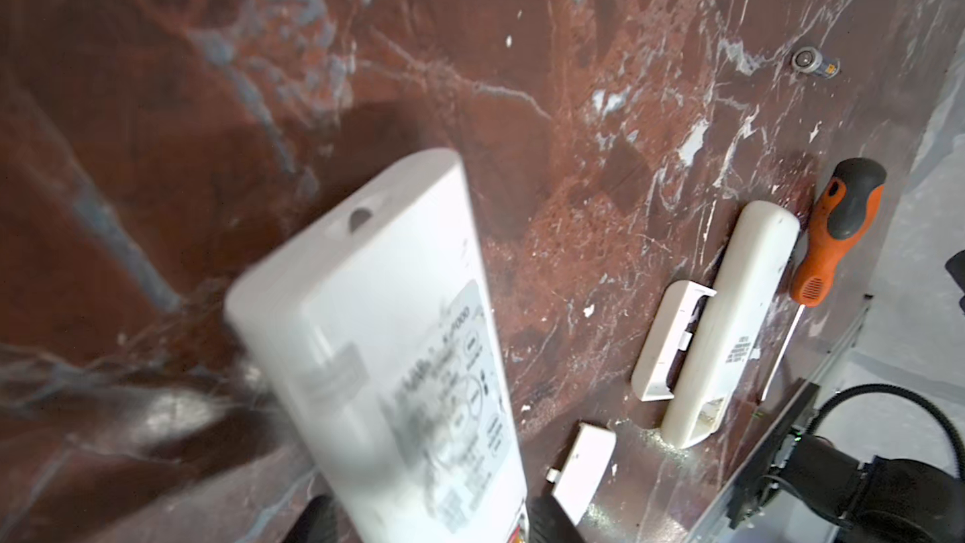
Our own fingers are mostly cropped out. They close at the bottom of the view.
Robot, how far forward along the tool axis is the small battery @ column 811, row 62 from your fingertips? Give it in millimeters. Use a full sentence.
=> The along-axis distance from the fingertips to the small battery @ column 811, row 62 works out to 168 mm.
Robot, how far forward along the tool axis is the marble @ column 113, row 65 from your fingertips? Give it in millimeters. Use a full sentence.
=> The along-axis distance from the fingertips to the marble @ column 113, row 65 works out to 12 mm.
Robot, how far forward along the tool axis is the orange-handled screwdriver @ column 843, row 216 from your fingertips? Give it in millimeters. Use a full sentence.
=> The along-axis distance from the fingertips to the orange-handled screwdriver @ column 843, row 216 works out to 219 mm.
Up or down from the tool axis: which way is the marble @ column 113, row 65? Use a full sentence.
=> To aim directly at the marble @ column 113, row 65, the end effector must shift, in its own frame, up.
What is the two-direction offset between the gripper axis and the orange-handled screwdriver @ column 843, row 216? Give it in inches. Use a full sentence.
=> The in-plane displacement from the gripper axis to the orange-handled screwdriver @ column 843, row 216 amounts to 10.9 in right and 0.9 in down.
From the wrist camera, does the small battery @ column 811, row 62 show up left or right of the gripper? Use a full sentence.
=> With the gripper as reference, the small battery @ column 811, row 62 sits to the right.
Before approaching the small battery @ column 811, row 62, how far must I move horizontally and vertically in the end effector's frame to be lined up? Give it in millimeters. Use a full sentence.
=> In the end effector's frame, pointing the fingers straight at the small battery @ column 811, row 62 calls for a shift of 181 mm right and 71 mm up.
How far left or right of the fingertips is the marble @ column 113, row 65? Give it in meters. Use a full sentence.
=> The horizontal offset in the image from the tool tip to the marble @ column 113, row 65 is 0.047 m left.
